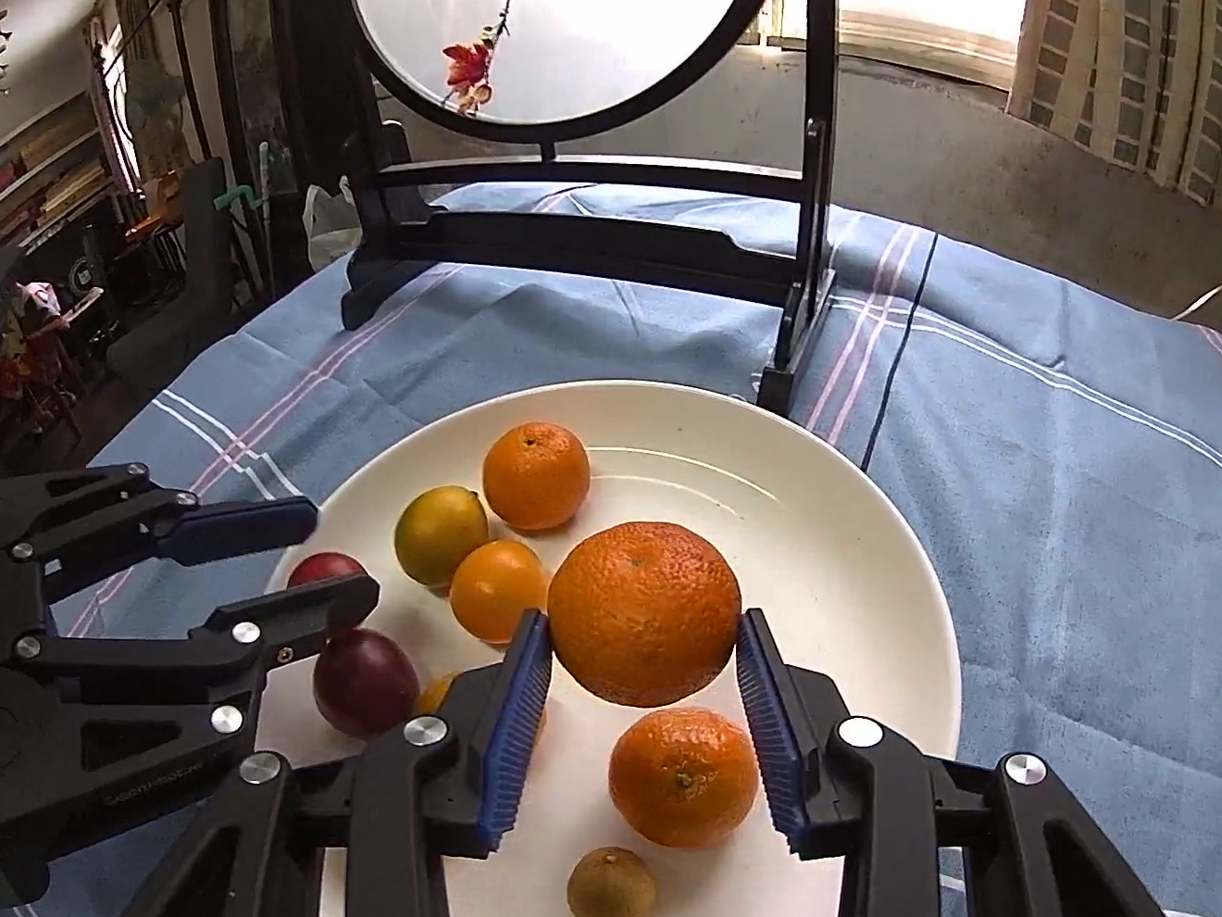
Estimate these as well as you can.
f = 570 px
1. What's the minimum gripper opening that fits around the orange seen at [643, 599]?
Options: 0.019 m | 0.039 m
0.039 m
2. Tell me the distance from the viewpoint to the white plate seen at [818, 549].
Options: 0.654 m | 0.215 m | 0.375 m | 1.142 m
0.215 m
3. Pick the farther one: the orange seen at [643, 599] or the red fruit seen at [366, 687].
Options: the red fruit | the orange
the red fruit
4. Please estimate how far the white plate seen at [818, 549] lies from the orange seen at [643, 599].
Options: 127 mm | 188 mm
127 mm
